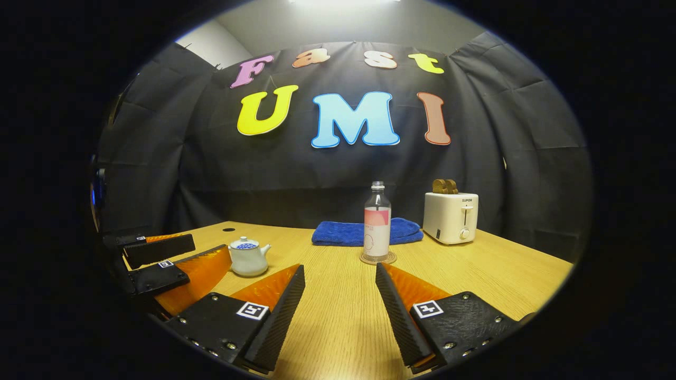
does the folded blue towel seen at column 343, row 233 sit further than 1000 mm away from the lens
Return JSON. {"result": false}
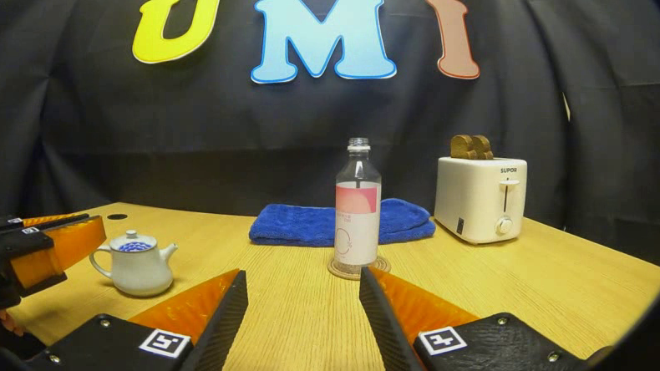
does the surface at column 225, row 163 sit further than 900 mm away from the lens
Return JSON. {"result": false}
